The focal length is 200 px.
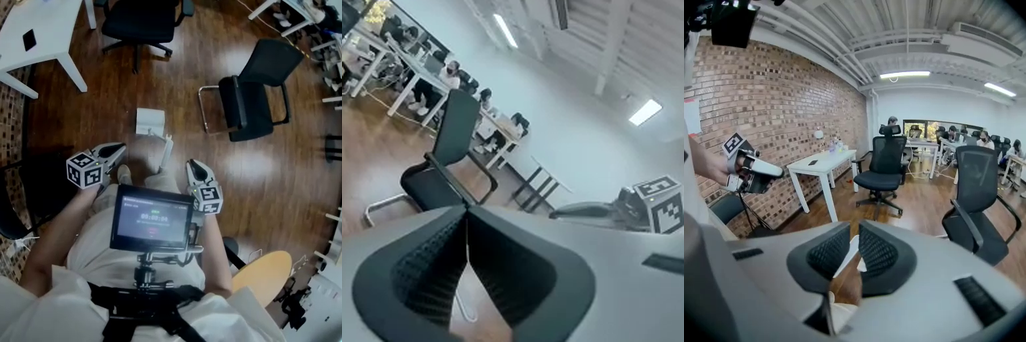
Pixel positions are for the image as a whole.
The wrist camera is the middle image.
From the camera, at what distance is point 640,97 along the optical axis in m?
3.880

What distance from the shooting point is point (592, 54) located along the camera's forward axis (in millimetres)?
3520

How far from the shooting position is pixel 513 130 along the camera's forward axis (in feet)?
12.967

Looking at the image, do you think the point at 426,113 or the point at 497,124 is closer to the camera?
the point at 426,113

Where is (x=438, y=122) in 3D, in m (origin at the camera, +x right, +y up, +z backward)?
(-1.374, 0.857, -3.430)

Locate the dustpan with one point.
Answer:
[460, 295]

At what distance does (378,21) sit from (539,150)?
4.619 m

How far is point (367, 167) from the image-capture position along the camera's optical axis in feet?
4.336

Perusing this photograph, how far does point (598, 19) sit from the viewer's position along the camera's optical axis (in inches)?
94.79

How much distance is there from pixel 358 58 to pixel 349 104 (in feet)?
6.351

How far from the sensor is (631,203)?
30.4 cm

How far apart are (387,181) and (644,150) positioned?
490.9 centimetres

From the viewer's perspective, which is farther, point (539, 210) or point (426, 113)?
point (539, 210)

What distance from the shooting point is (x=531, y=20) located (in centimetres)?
326.6

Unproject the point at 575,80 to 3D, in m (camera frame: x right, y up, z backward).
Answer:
(1.621, 2.085, -4.524)

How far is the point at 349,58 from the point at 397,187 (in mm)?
2782

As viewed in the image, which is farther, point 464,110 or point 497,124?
point 497,124

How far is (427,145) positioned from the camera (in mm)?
2512
